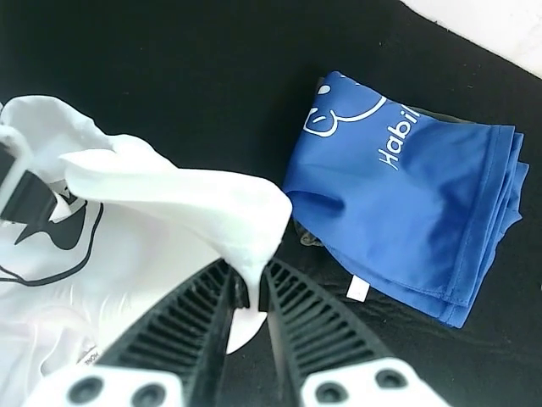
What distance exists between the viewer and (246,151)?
0.325m

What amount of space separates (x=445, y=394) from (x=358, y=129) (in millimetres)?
246

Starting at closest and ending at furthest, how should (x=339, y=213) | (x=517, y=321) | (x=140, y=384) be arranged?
(x=140, y=384)
(x=339, y=213)
(x=517, y=321)

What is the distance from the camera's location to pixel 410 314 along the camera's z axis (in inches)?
13.43

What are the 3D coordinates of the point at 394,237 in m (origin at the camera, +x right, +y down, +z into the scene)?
(0.084, 0.025, 0.284)

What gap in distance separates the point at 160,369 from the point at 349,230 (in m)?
0.203

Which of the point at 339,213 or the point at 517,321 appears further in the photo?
the point at 517,321

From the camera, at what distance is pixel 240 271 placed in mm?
127

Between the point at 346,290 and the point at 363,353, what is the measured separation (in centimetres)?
25.0

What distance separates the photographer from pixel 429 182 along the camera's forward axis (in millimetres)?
307

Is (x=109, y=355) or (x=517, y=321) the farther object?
(x=517, y=321)

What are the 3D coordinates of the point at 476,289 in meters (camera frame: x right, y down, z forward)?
(0.140, 0.061, 0.274)

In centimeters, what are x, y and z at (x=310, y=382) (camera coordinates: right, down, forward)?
(0.6, 3.5, 7.6)

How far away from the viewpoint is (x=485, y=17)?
15.23 inches

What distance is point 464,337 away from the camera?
0.350 m

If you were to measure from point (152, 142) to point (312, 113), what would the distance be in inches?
5.19

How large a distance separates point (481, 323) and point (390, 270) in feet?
0.467

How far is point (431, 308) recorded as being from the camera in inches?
11.15

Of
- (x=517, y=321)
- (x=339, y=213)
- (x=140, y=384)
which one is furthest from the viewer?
(x=517, y=321)

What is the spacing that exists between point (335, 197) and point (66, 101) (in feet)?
0.729

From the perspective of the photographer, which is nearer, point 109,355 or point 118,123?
point 109,355

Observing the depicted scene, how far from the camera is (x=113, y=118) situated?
1.005ft

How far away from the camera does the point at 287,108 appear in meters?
0.335
